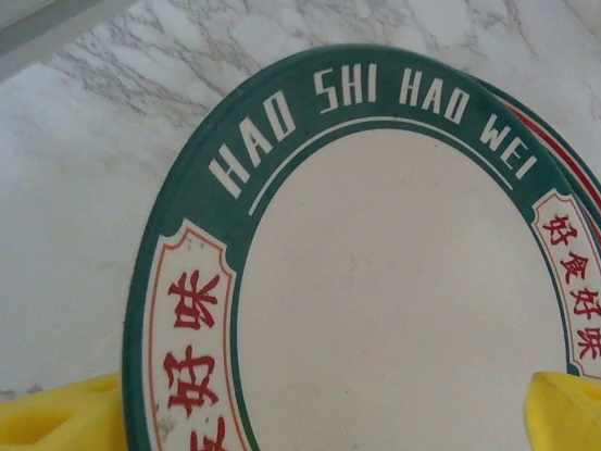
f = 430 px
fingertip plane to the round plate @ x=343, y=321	5cm.
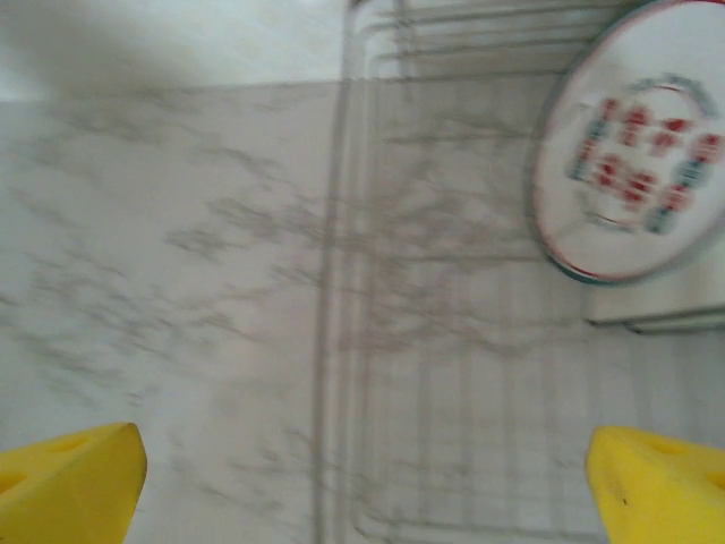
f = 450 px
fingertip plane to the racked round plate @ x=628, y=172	23cm.
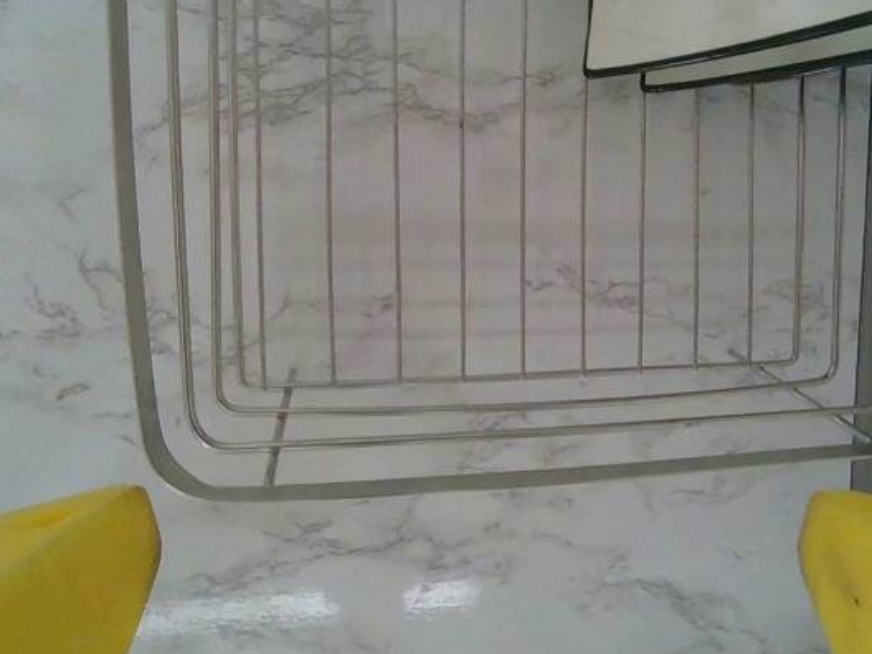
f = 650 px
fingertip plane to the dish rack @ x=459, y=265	23cm.
